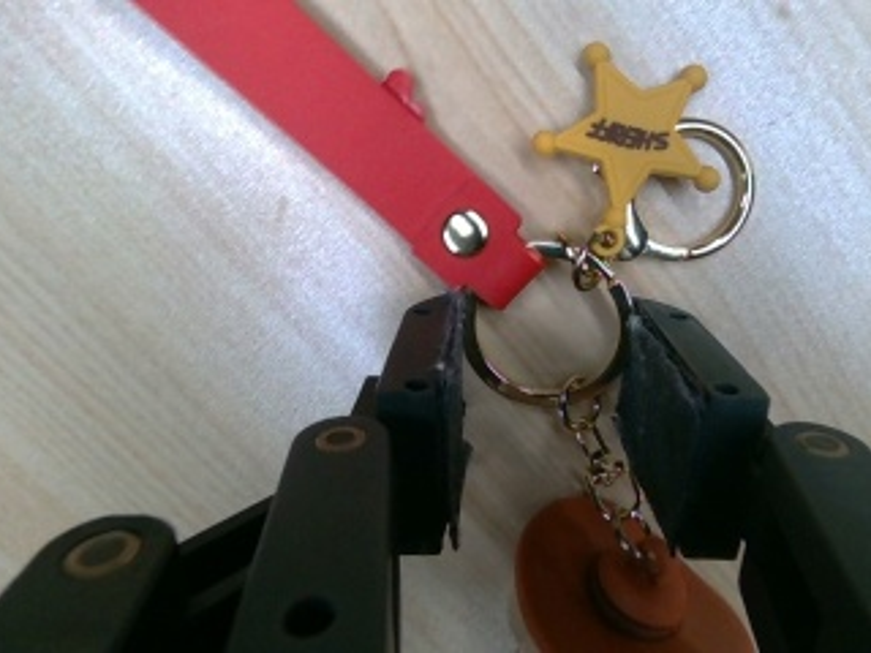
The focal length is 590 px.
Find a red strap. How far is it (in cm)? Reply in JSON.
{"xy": [349, 115], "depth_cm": 9.6}
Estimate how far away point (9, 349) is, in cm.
11.0
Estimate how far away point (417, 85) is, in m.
0.10
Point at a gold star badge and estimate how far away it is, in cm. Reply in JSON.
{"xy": [624, 137], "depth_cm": 9.6}
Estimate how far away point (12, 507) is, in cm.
11.7
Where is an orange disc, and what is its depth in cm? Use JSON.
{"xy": [602, 605], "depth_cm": 8.1}
